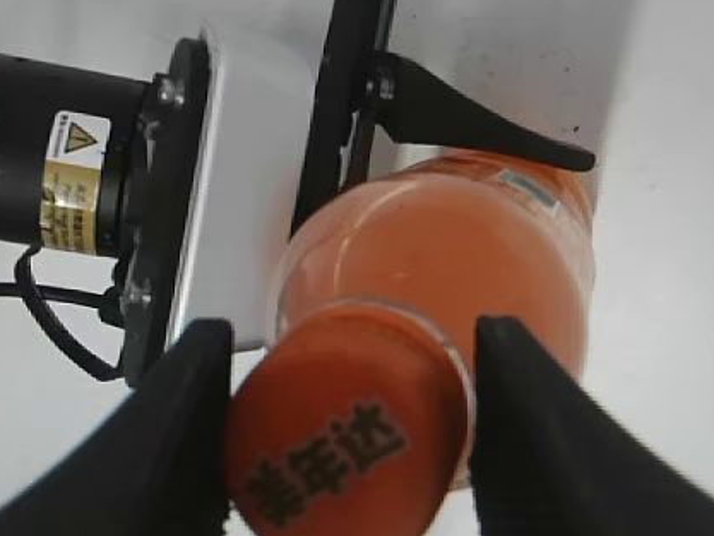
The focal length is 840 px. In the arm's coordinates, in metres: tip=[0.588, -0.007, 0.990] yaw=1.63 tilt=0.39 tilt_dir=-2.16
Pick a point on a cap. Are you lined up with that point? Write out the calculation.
Cap: pixel (345, 459)
Where the gripper would land: (357, 382)
Gap right in the picture: about 0.005 m
Gap up in the picture: about -0.001 m
Picture right, in the arm's axes = (cos(yaw), sin(yaw)) = (cos(1.63), sin(1.63)) = (-0.059, 0.998)
Picture up, in the arm's axes = (-sin(yaw), cos(yaw)) = (-0.998, -0.059)
Move = gap right * picture right + gap up * picture up = 0.005 * (-0.059, 0.998) + (-0.001) * (-0.998, -0.059) = (0.001, 0.005) m
Target = tip + move = (0.588, -0.007) + (0.001, 0.005) = (0.589, -0.002) m
Distance to move = sqrt(0.001^2 + 0.005^2) = 0.005 m
Lined up (within 0.02 m)? 0.005 < 0.02, so yes
